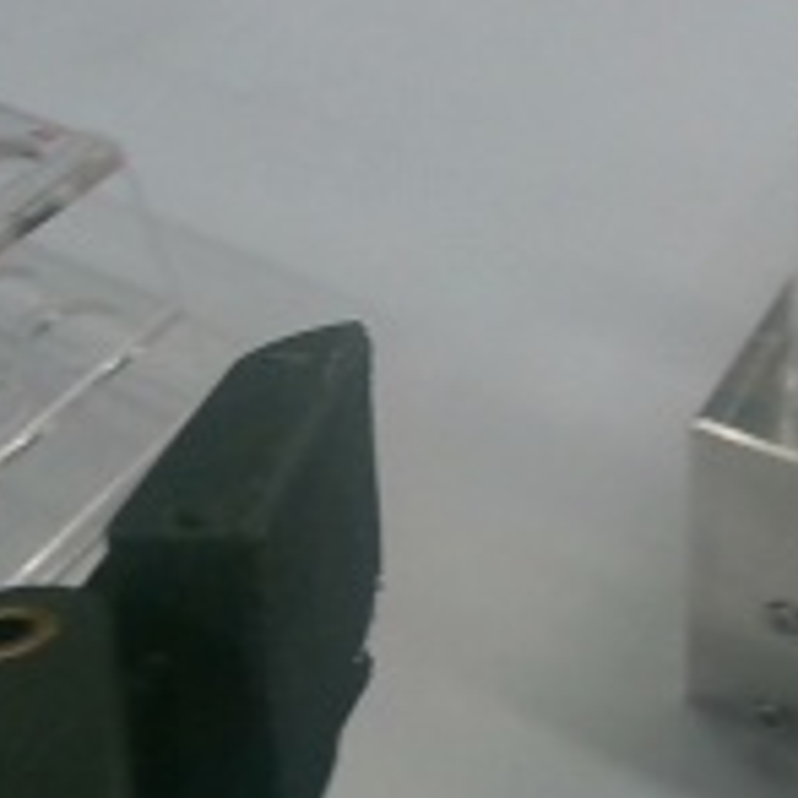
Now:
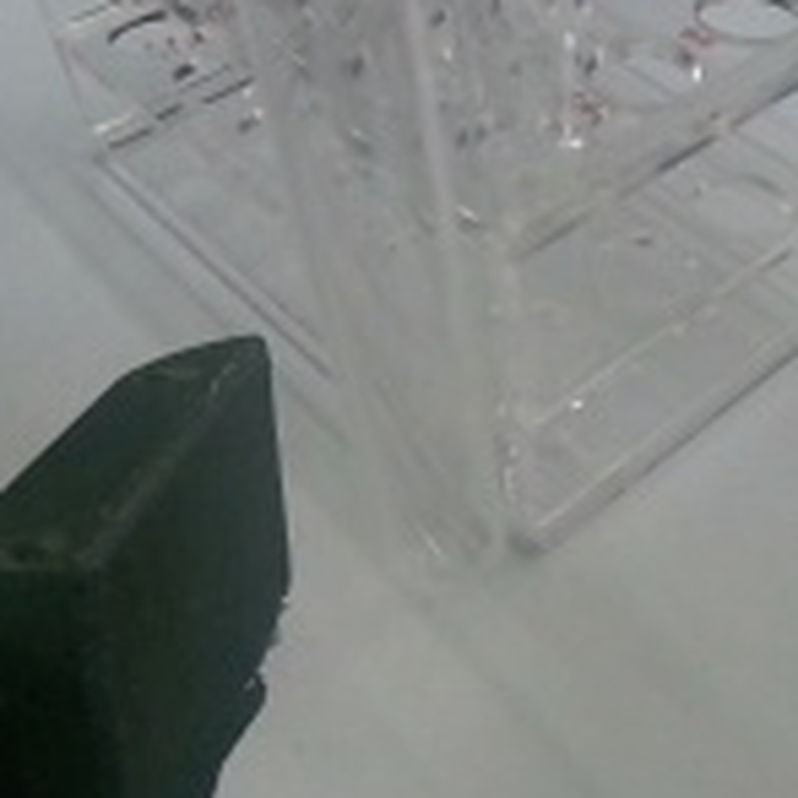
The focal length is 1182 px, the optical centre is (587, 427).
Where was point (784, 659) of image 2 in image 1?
hidden
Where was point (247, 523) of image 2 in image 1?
on the gripper
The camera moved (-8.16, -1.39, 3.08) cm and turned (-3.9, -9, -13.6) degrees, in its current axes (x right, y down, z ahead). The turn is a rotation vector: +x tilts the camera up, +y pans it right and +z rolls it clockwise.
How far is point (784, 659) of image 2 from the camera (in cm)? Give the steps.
Match in image 1: hidden, so can't triangulate
Depth: about 19.0 cm
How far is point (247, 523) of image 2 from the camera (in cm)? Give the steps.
Match in image 1: it moves with the camera, so can't triangulate
Depth: about 9.3 cm
